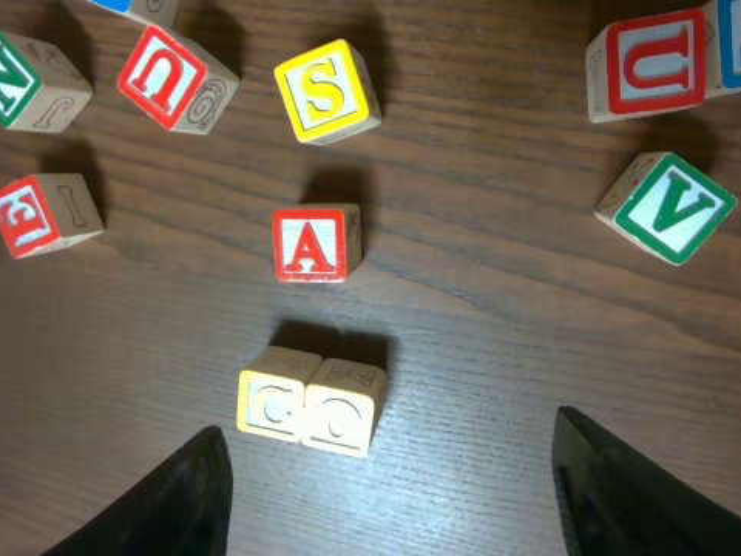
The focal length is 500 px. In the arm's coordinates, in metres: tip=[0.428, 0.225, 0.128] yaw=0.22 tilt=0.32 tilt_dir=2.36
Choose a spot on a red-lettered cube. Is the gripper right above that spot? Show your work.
Red-lettered cube: pixel (317, 229)
Spot straight below the gripper: (431, 306)
Gap right in the picture ≈ -0.043 m
Gap up in the picture ≈ 0.036 m
Picture right, in the arm's axes = (cos(yaw), sin(yaw)) = (cos(0.22), sin(0.22)) = (0.976, 0.218)
Picture up, in the arm's axes = (-sin(yaw), cos(yaw)) = (-0.218, 0.976)
Move = gap right × picture right + gap up × picture up = -0.043 × (0.976, 0.218) + 0.036 × (-0.218, 0.976) = (-0.050, 0.026) m
New position = tip + move = (0.428, 0.225) + (-0.050, 0.026) = (0.378, 0.251) m
Distance to move = √((-0.050)² + 0.026²) = 0.056 m
Lined up (within 0.02 m)? 0.056 ≥ 0.02, so no
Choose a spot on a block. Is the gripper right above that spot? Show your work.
Block: pixel (664, 207)
Spot straight below the gripper: (431, 306)
Gap right in the picture ≈ 0.083 m
Gap up in the picture ≈ 0.045 m
Picture right, in the arm's axes = (cos(yaw), sin(yaw)) = (cos(0.22), sin(0.22)) = (0.976, 0.218)
Picture up, in the arm's axes = (-sin(yaw), cos(yaw)) = (-0.218, 0.976)
Move = gap right × picture right + gap up × picture up = 0.083 × (0.976, 0.218) + 0.045 × (-0.218, 0.976) = (0.071, 0.062) m
New position = tip + move = (0.428, 0.225) + (0.071, 0.062) = (0.499, 0.287) m
Distance to move = √(0.071² + 0.062²) = 0.094 m
Lined up (within 0.02 m)? 0.094 ≥ 0.02, so no
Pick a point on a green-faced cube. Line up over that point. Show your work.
Green-faced cube: pixel (27, 84)
Spot straight below the gripper: (431, 306)
Gap right in the picture ≈ -0.166 m
Gap up in the picture ≈ 0.096 m
Picture right, in the arm's axes = (cos(yaw), sin(yaw)) = (cos(0.22), sin(0.22)) = (0.976, 0.218)
Picture up, in the arm's axes = (-sin(yaw), cos(yaw)) = (-0.218, 0.976)
Move = gap right × picture right + gap up × picture up = -0.166 × (0.976, 0.218) + 0.096 × (-0.218, 0.976) = (-0.183, 0.058) m
New position = tip + move = (0.428, 0.225) + (-0.183, 0.058) = (0.245, 0.283) m
Distance to move = √((-0.183)² + 0.058²) = 0.192 m
Already lined up (within 0.02 m)? 0.192 ≥ 0.02, so no
